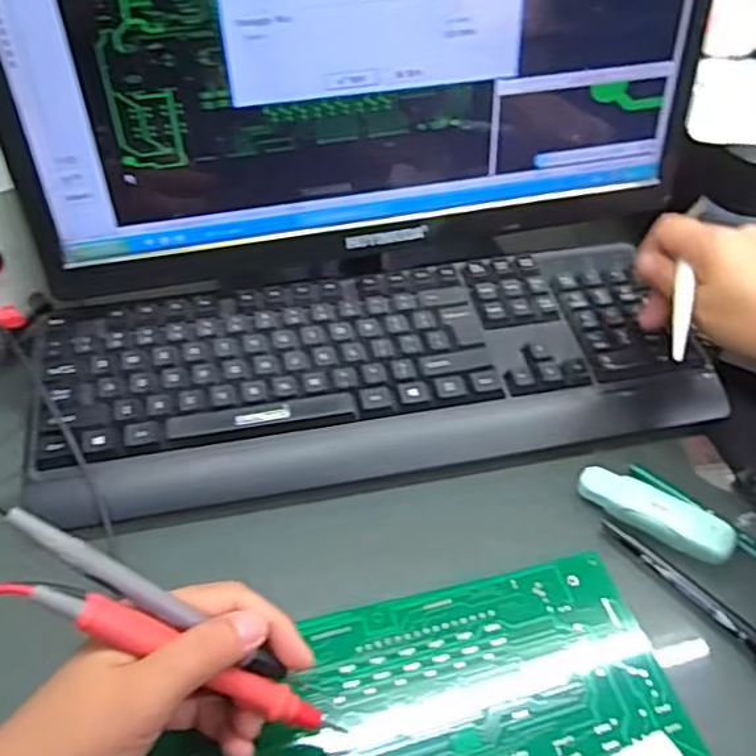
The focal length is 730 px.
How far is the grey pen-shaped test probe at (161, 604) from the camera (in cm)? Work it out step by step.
Endpoints: (0, 510), (285, 676)
Actual size ~ 13.1 cm
Size in the image = sqrt((285 - 0)**2 + (676 - 510)**2) = 330 px
Depth = focal length * actual size / size in the image = 730 * 13.1 / 330 = 29.0 cm
